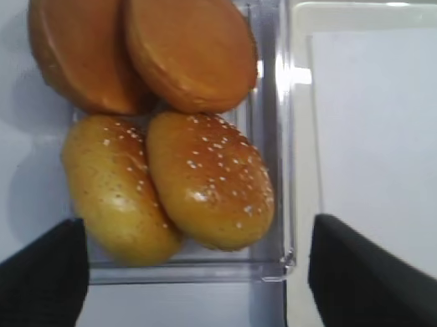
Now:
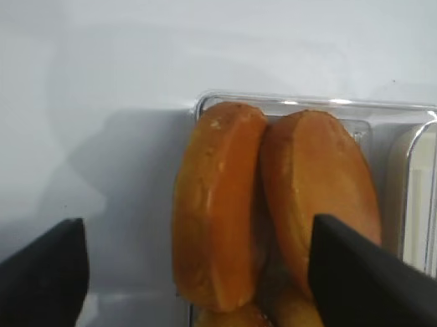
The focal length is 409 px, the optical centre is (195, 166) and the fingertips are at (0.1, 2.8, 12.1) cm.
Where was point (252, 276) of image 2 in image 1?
[126, 93]
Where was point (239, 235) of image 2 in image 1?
[96, 41]
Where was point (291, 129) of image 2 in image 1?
out of view
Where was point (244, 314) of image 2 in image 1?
[113, 117]
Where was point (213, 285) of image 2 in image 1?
[58, 59]
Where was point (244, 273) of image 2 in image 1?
[106, 79]
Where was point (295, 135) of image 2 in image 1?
out of view
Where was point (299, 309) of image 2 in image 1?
[160, 115]
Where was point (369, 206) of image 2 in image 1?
[242, 48]
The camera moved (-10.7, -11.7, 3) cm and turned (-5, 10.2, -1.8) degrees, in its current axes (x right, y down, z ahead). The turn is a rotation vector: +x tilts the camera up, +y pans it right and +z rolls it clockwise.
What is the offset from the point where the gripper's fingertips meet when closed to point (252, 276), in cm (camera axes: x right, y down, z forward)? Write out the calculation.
Match in image 1: (126, 93)
Lens distortion: small
Corrected for the turn = (126, 93) rotated by (5, -10.2, 1.8) degrees = (49, 47)
Parallax in y = 47 - 276 = -229 px
Pixels from centre = 47 - 166 = -119 px
Depth = (focal length · move down - pixels from centre · move ahead) / parallax = (409 · (-11.7) - (-119) · 3) / (-229) = (-4785.3 - (-357)) / (-229) = -4428.3 / (-229) = 19.3 cm
Right of the camera = (x - centre x) · depth / focal length = (252 - 195) · 19.3 / 409 = 2.7 cm
Down from the camera = (y - centre y) · depth / focal length = (276 - 166) · 19.3 / 409 = 5.2 cm
From the fingertips = (right, down, depth) - fingertips = (2.7, 5.2, 19.3) - (0.1, 2.8, 12.1) = (2.6, 2.4, 7.2) cm
Is that point where the fingertips would close? no
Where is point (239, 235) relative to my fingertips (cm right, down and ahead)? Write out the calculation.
Match in image 1: (96, 41)
Lens distortion: small
Corrected for the turn = (96, 41) rotated by (5, -10.2, 1.8) degrees = (15, -13)
Parallax in y = -13 - 235 = -248 px
Pixels from centre = -13 - 166 = -179 px
Depth = (focal length · move down - pixels from centre · move ahead) / parallax = (409 · (-11.7) - (-179) · 3) / (-248) = (-4785.3 - (-537)) / (-248) = -4248.3 / (-248) = 17.1 cm
Right of the camera = (x - centre x) · depth / focal length = (239 - 195) · 17.1 / 409 = 1.8 cm
Down from the camera = (y - centre y) · depth / focal length = (235 - 166) · 17.1 / 409 = 2.9 cm
From the fingertips = (right, down, depth) - fingertips = (1.8, 2.9, 17.1) - (0.1, 2.8, 12.1) = (1.7, 0.1, 5.0) cm
Is that point where the fingertips would close? no
